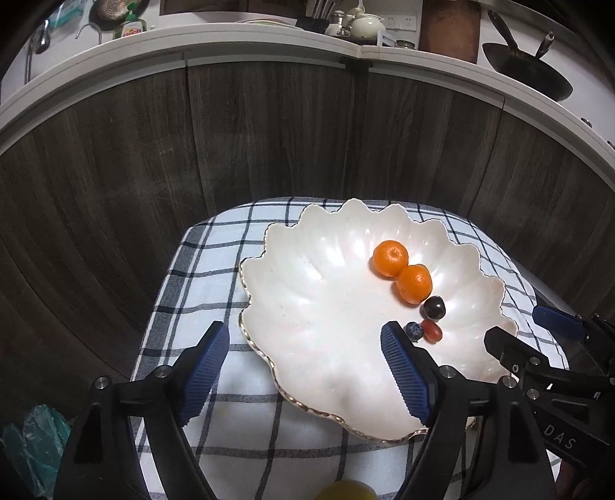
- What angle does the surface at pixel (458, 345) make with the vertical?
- 60°
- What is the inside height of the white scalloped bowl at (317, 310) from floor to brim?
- 0.062 m
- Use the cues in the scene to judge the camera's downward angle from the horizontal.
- 42°
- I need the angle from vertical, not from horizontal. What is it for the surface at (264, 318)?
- 29°
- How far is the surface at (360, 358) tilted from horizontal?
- 3°
